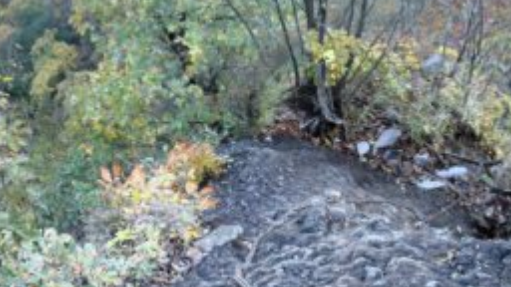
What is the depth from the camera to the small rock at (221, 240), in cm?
519.9
